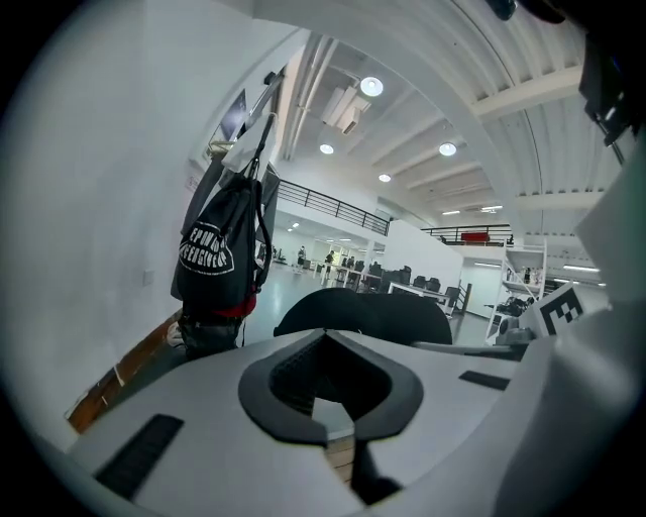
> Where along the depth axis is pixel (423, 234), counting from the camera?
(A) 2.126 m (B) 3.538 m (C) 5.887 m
(C)
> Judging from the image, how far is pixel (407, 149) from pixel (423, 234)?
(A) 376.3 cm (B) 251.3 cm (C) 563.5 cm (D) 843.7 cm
(A)
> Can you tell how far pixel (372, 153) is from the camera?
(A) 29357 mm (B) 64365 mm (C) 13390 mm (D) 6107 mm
(D)
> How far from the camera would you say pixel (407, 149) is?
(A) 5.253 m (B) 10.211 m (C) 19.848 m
(A)
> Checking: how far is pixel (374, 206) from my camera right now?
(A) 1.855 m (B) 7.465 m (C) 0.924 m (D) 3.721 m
(B)
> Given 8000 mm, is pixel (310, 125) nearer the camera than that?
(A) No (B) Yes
(B)
